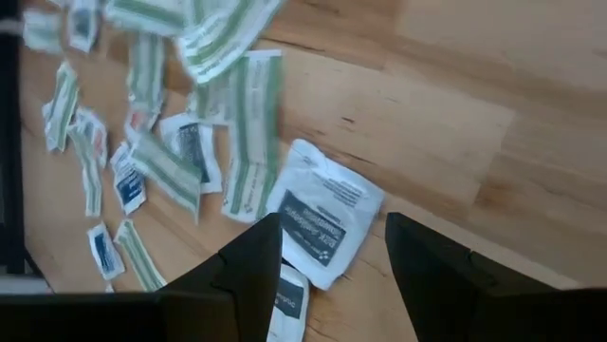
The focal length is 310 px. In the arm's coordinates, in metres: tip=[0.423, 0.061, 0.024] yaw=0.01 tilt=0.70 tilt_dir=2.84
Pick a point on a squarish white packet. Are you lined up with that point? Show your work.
Squarish white packet: at (322, 223)
Spot straight below the gripper: (370, 209)
Offset right in the image ≈ -0.022 m
Offset up in the image ≈ -0.010 m
Image right, in the arm's axes = (cos(yaw), sin(yaw)) = (cos(0.01), sin(0.01)) = (1.000, 0.010)
Image up, in the arm's axes = (-sin(yaw), cos(yaw)) = (-0.010, 1.000)
Move = offset right * image right + offset up * image up = -0.022 * (1.000, 0.010) + (-0.010) * (-0.010, 1.000) = (-0.022, -0.010) m
Target = tip + move = (0.423, 0.061) + (-0.022, -0.010) = (0.401, 0.051) m
Distance to move = sqrt((-0.022)^2 + (-0.010)^2) = 0.024 m
Lined up (within 0.02 m)? 0.024 >= 0.02, so no
